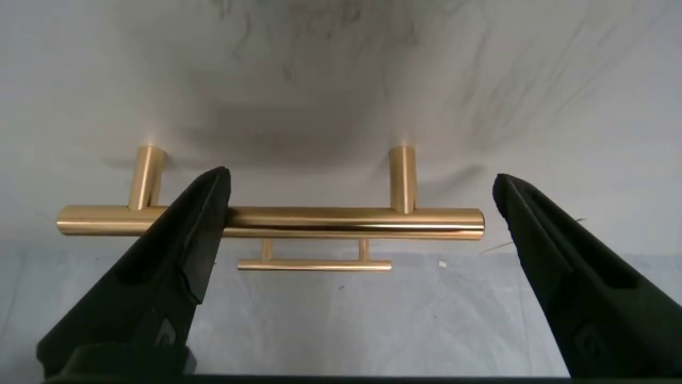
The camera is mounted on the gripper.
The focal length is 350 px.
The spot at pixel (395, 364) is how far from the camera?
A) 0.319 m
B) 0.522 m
B
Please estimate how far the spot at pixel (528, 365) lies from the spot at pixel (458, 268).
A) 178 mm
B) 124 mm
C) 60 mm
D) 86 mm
A
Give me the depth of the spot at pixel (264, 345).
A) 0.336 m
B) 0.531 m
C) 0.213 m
B
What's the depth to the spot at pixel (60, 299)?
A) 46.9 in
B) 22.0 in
B
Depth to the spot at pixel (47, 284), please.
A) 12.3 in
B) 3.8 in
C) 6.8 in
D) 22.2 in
D
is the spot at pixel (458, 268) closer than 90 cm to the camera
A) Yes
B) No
A
